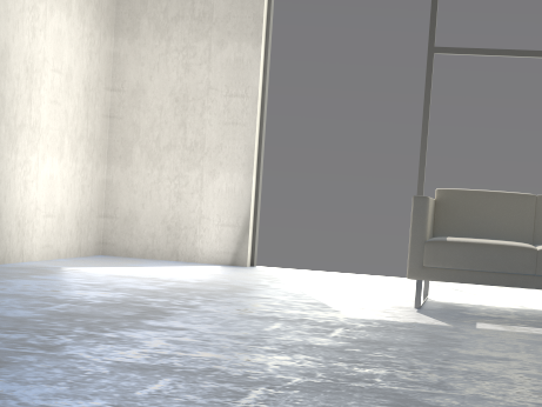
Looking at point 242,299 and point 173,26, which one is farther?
point 173,26

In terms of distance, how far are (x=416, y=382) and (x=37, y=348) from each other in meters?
1.16

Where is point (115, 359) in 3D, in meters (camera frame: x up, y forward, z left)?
(-0.46, 3.09, 0.46)

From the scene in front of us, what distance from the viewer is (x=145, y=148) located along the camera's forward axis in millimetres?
8250

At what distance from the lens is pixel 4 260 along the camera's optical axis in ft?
21.8

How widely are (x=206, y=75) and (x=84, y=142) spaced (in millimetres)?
1089

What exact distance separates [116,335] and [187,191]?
459 centimetres

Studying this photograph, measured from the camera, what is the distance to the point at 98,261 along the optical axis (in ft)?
24.6

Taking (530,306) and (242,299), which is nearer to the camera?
(242,299)

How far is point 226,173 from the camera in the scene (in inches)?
319

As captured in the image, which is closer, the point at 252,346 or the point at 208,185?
the point at 252,346

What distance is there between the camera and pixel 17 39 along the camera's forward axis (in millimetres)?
6664

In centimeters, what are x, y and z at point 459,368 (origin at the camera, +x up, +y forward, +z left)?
(-54, 336, -61)

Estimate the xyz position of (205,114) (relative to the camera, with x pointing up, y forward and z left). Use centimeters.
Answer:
(68, 815, 51)

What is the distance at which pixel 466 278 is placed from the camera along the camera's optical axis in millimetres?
5392

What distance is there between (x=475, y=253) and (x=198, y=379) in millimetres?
2839

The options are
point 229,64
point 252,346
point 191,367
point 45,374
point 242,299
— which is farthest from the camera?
point 229,64

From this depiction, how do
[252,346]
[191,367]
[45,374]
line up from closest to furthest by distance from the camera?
1. [45,374]
2. [191,367]
3. [252,346]

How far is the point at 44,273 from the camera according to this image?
611 cm

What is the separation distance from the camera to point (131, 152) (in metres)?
8.27

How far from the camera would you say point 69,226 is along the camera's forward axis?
766cm

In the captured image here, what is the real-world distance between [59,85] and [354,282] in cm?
247

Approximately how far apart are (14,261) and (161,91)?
2075mm
